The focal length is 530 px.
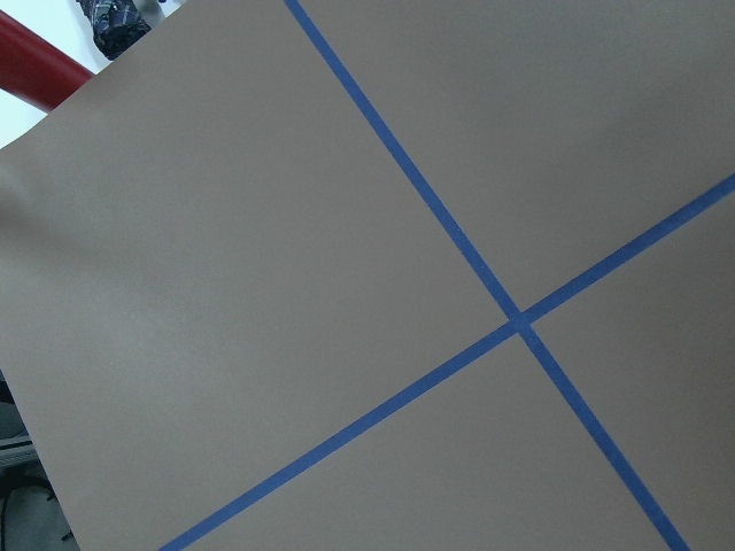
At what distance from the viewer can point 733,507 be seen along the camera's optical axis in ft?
1.106

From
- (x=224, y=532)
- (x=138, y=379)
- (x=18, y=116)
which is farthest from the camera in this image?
(x=18, y=116)

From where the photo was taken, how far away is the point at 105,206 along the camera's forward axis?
1.563 feet

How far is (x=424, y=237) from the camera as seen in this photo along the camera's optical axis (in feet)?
1.333

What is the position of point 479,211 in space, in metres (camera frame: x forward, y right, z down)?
(0.399, 0.083, -0.050)

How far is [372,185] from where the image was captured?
16.58 inches

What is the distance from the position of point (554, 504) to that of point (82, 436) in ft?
1.242

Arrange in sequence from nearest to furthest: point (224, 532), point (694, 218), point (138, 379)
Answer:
point (694, 218)
point (224, 532)
point (138, 379)

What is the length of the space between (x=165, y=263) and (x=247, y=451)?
0.563 ft

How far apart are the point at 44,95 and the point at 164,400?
1.069 ft

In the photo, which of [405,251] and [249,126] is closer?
[405,251]

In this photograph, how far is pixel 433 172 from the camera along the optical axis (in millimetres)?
411

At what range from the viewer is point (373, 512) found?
388mm

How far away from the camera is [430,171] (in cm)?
41.2

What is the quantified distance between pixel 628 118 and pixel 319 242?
0.245 m

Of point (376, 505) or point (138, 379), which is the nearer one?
point (376, 505)

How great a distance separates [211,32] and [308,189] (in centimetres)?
17.7

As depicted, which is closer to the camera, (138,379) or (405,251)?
(405,251)

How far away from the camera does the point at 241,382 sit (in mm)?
425

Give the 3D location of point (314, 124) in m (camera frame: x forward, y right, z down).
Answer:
(0.440, -0.044, -0.127)

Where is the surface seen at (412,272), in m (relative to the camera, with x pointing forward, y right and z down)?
(0.405, 0.034, -0.005)

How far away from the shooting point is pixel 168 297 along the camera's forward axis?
0.450 metres

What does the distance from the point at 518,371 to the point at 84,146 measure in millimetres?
427
